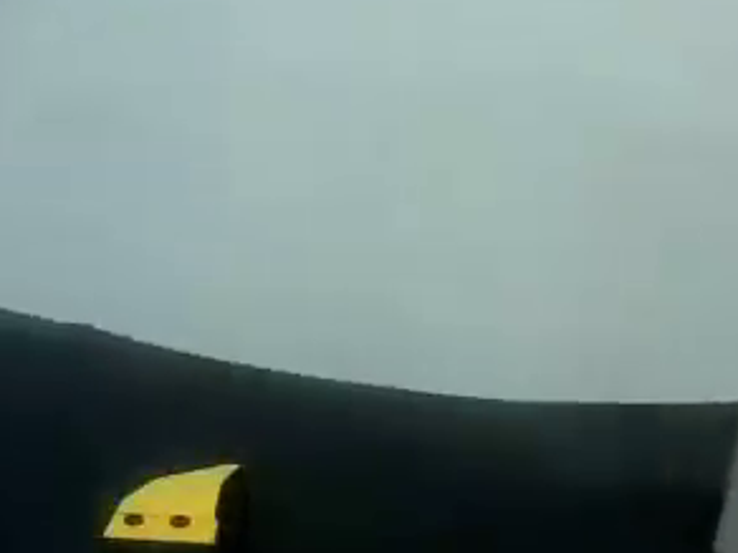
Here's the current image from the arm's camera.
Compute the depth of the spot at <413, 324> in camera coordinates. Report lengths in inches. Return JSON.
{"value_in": 23}
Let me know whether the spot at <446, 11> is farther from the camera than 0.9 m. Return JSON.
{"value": false}
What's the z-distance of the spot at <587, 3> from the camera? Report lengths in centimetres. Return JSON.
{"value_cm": 58}
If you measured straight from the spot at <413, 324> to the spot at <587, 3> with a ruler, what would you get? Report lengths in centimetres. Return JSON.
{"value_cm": 46}
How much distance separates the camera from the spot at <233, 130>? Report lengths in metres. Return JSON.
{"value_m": 0.54}
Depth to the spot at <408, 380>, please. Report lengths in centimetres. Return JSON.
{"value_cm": 58}
